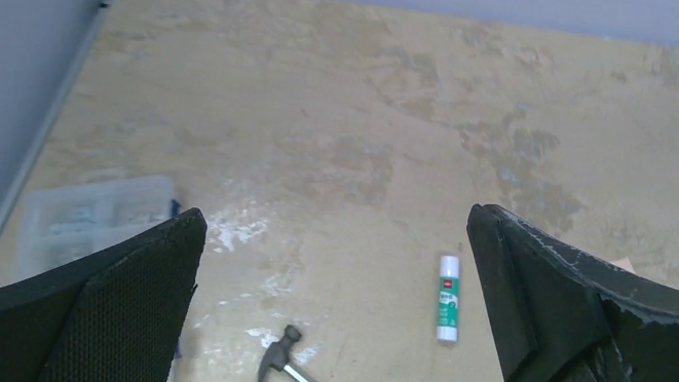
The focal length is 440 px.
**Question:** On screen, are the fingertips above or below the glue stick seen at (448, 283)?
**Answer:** Above

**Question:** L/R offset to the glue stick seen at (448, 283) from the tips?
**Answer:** Right: 3.5 in

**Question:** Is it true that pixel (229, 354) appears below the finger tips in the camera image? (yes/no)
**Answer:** Yes

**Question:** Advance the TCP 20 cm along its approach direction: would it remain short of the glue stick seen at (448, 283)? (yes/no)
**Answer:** No

